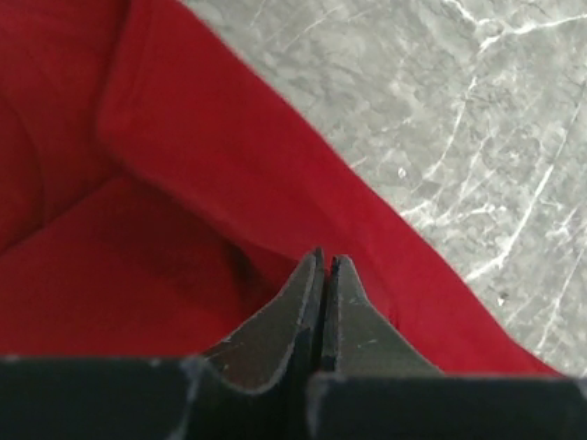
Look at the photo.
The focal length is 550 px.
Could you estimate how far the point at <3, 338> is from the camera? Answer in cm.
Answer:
I'd say 26.9 centimeters.
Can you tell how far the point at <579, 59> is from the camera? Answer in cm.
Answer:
About 44.4 centimeters from the camera.
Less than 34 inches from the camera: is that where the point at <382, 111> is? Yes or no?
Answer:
Yes
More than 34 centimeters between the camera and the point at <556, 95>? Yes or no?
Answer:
Yes
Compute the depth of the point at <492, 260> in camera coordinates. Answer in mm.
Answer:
I'd estimate 454 millimeters.
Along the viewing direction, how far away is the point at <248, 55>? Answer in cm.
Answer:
Looks like 30.4 centimeters.
